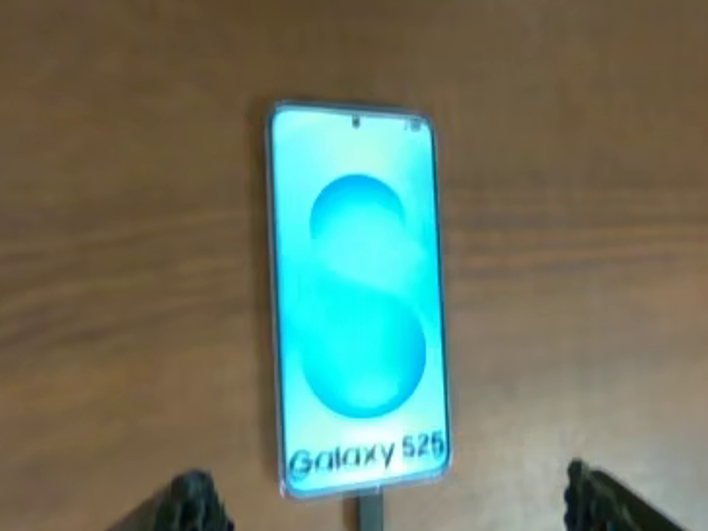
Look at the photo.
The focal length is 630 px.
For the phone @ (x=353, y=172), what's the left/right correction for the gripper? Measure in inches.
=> 0.7 inches to the left
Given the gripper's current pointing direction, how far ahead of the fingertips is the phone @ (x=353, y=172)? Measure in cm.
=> 16.7 centimetres
